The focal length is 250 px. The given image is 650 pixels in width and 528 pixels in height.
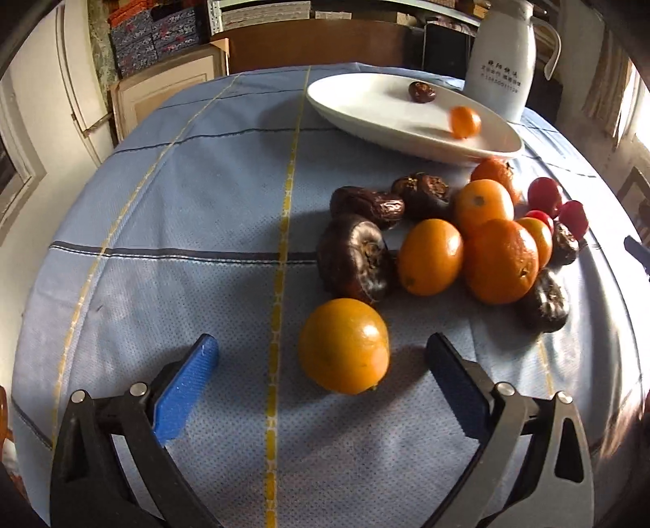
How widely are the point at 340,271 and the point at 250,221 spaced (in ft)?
0.278

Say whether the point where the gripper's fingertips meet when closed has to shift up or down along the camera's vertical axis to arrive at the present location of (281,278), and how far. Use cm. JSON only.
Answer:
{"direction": "up", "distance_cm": 2.9}

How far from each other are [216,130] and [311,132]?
11.5cm

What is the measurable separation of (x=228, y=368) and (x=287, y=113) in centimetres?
28.3

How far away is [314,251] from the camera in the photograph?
14.4 centimetres

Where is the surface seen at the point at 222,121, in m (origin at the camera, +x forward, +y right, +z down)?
(0.260, -0.126, -0.185)

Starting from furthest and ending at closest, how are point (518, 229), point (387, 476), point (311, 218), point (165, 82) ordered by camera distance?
point (165, 82)
point (311, 218)
point (518, 229)
point (387, 476)

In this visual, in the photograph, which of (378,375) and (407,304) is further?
(407,304)

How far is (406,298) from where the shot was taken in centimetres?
12.6

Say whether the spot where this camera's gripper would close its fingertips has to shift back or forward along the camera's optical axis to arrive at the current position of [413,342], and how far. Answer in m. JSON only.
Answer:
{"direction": "back", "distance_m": 0.018}

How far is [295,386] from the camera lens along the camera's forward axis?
102 mm

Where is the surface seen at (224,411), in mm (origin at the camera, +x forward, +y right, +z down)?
(94, -44, 65)

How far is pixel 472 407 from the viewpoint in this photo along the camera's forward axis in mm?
63

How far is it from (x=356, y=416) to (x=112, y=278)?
0.179 metres

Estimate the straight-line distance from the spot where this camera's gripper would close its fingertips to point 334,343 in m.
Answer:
0.051

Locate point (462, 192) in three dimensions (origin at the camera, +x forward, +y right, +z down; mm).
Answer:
(142, 94, -50)

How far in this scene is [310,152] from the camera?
205mm

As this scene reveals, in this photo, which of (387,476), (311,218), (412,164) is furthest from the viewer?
(412,164)

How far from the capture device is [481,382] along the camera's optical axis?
0.066 m

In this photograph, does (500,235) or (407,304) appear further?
(407,304)

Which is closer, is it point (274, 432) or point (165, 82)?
point (274, 432)

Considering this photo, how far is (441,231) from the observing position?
0.353 feet

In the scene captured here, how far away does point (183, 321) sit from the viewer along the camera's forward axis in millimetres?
119

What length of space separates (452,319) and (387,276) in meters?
0.045

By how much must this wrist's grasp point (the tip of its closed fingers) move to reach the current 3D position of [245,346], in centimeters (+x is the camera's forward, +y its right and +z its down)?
(-1.8, -3.7, 0.3)

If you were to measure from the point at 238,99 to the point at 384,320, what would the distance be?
0.383 metres

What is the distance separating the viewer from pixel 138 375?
99mm
